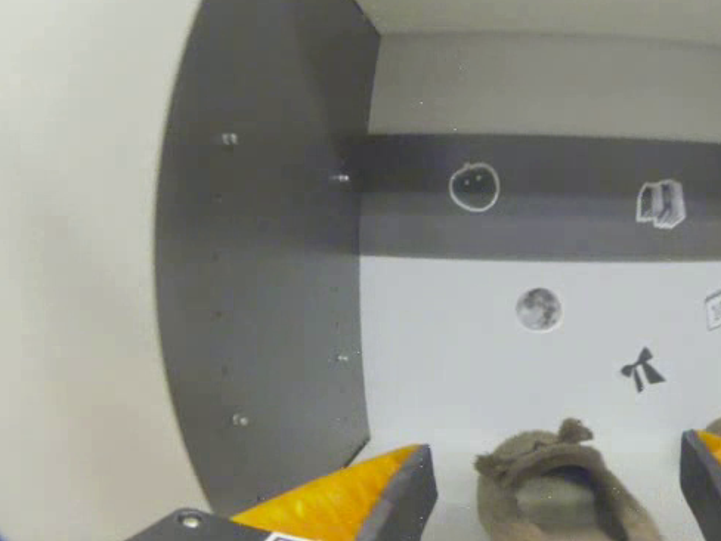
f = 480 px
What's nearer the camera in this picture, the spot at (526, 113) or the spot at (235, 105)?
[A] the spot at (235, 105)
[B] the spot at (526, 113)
[A]
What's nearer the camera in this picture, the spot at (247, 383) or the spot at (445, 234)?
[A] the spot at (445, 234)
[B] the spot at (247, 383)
[B]
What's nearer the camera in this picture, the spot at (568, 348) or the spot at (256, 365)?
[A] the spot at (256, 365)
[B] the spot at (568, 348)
[A]
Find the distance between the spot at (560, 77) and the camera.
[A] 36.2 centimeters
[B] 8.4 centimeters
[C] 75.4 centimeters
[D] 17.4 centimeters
[A]
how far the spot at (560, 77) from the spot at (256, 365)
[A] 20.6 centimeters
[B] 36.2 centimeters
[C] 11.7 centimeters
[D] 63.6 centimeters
[B]
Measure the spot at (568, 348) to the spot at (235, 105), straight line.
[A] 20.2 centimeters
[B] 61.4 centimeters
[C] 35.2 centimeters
[C]
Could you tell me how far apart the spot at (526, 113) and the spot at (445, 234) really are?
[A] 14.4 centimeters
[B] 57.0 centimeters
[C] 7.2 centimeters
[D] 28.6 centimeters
[A]
